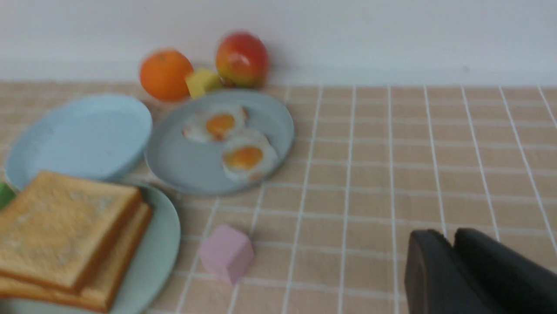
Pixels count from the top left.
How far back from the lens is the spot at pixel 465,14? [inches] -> Somewhere near 20.1 inches.
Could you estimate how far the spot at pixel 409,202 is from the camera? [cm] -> The depth is 41.4 centimetres.
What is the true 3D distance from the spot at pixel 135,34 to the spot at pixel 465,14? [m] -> Around 0.483 metres.
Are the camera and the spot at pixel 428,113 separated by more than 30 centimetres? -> yes
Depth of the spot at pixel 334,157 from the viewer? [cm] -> Depth: 47.2 centimetres.
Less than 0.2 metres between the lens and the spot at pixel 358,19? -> no
